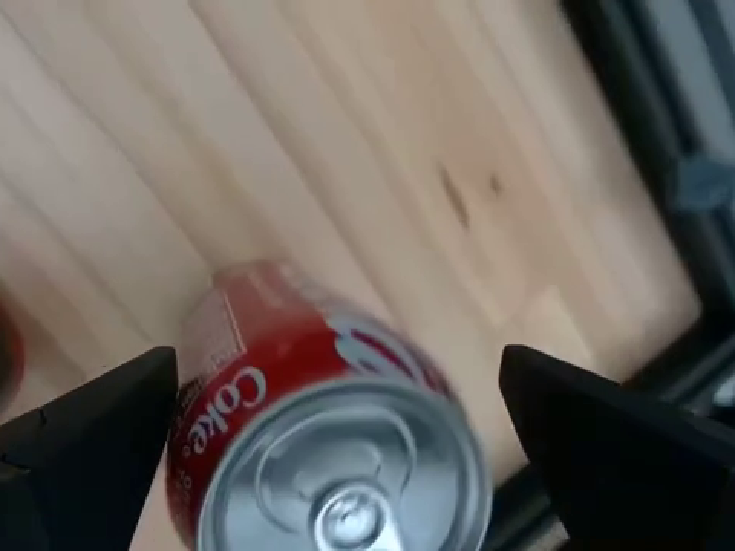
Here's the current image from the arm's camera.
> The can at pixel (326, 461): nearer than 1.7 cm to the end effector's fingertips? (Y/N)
N
